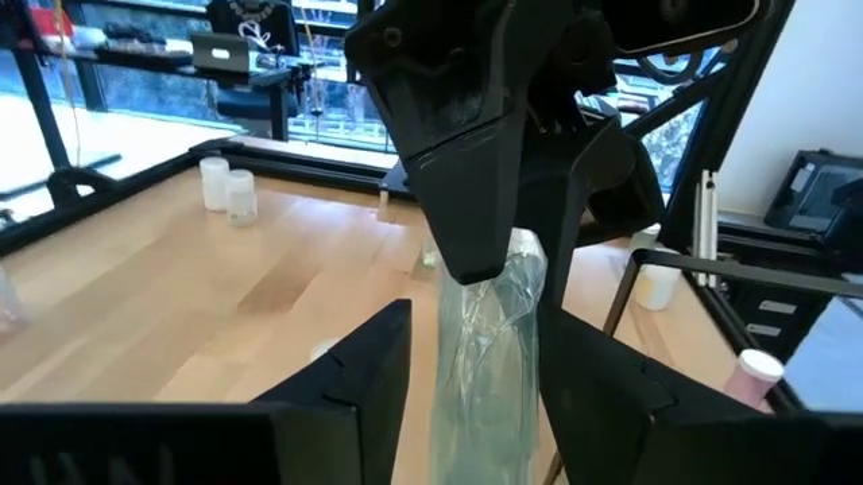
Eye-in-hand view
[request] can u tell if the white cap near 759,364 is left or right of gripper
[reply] Right.
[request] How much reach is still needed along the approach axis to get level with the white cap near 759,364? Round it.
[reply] ~7 in.
